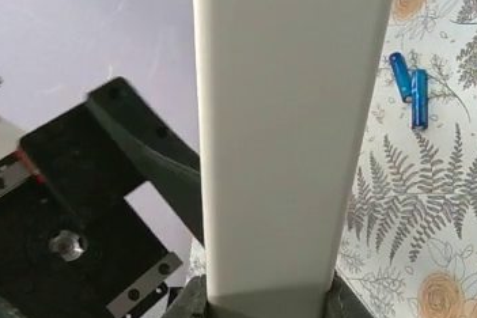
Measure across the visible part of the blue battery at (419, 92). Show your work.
Physical size: about 4.4 cm
Edges: (419, 69), (419, 128)
Size in the image = 128 - 69 = 59 px
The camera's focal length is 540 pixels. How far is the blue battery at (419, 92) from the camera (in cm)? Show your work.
Depth = focal length * physical size / size in the image = 540 * 4.4 / 59 = 40.3 cm
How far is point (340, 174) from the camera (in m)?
0.098
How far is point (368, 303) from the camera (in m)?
0.414
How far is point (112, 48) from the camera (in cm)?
70.0
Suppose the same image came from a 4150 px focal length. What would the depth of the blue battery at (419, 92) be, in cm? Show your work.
Depth = focal length * physical size / size in the image = 4150 * 4.4 / 59 = 309.5 cm
